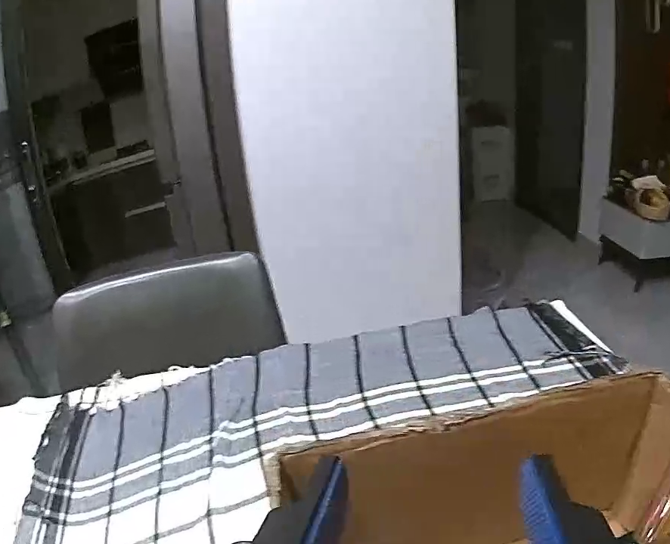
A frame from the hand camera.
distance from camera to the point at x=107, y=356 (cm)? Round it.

Roughly 62 cm from the viewpoint.

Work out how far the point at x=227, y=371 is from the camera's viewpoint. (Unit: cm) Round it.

Roughly 57 cm from the viewpoint.

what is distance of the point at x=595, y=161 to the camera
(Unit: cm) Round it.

The camera is 226 cm from the point at x=595, y=161.

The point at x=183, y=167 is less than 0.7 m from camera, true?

No

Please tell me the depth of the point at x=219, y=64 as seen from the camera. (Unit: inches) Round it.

Roughly 45 in.

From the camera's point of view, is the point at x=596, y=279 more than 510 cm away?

No

